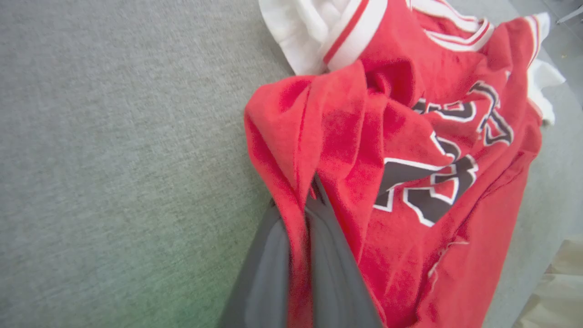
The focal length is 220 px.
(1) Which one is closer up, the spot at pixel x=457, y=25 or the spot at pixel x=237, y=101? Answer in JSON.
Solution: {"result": "spot at pixel x=237, y=101"}
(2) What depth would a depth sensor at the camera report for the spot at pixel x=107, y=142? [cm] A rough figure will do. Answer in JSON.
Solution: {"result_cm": 9}
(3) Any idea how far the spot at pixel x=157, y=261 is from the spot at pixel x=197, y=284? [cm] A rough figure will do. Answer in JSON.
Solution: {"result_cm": 2}
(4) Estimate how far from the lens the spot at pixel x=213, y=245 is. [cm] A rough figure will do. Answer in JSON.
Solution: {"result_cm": 9}
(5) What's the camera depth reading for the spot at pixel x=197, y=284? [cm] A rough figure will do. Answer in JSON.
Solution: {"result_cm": 9}
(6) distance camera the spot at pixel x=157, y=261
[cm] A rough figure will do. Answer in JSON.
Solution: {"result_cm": 9}
